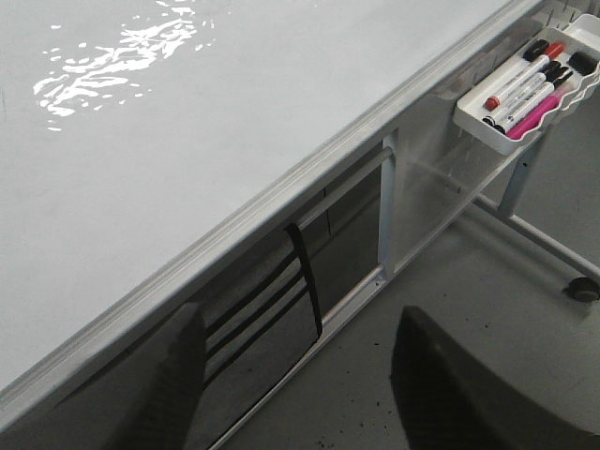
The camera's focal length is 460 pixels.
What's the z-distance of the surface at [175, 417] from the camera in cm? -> 9.2 centimeters
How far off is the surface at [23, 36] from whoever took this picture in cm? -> 25.1 centimeters
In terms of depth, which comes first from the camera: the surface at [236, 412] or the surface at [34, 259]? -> the surface at [34, 259]
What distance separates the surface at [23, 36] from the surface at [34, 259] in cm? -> 12.1 centimeters
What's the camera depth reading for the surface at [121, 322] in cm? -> 28.7 centimeters
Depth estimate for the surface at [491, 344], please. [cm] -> 104.2 centimeters
